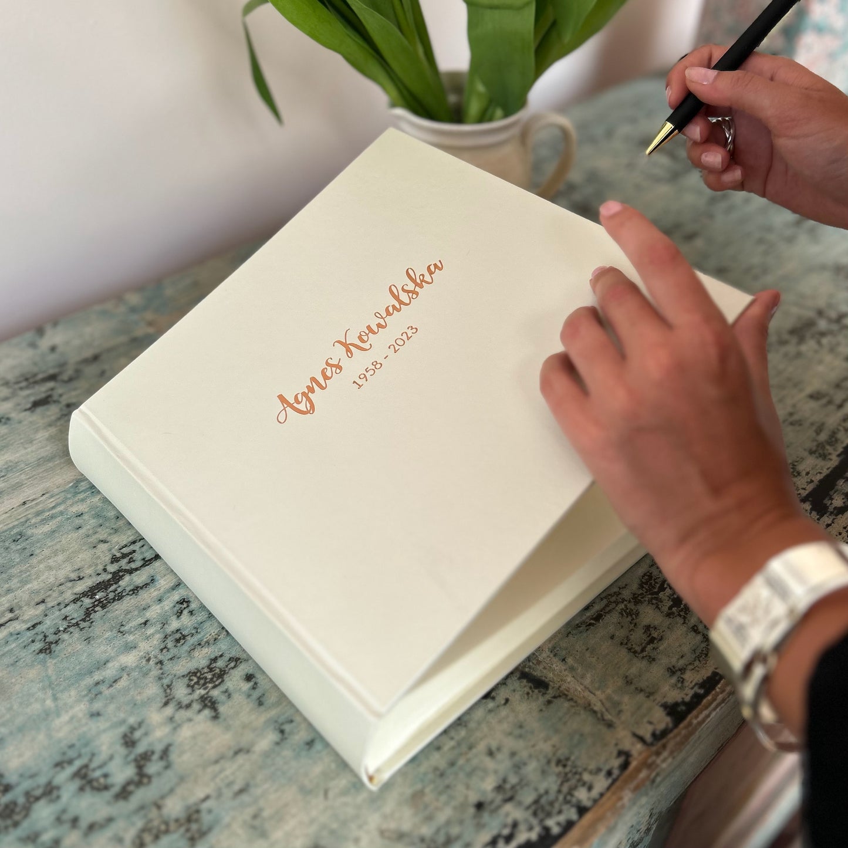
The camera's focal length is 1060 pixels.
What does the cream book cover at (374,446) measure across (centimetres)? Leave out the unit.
25.3

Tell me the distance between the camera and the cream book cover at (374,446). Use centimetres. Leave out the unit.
46.3

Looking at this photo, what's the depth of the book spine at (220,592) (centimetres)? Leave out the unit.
46.6

